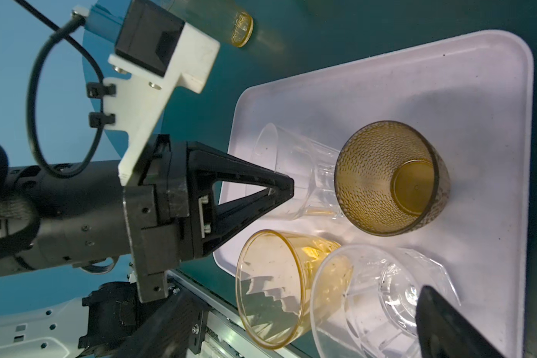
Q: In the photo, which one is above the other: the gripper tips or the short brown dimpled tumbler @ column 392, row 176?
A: The short brown dimpled tumbler @ column 392, row 176.
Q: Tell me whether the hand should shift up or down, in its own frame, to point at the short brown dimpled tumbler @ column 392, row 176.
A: Down.
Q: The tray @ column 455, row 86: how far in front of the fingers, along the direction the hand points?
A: About 16.6 centimetres.
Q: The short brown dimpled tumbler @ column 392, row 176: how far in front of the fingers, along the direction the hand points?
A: About 14.6 centimetres.
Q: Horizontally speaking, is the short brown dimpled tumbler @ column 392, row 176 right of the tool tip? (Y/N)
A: Y.
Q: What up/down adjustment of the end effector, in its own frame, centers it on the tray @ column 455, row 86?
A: Up 3.5 centimetres.
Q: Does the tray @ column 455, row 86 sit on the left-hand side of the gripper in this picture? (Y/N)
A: N.
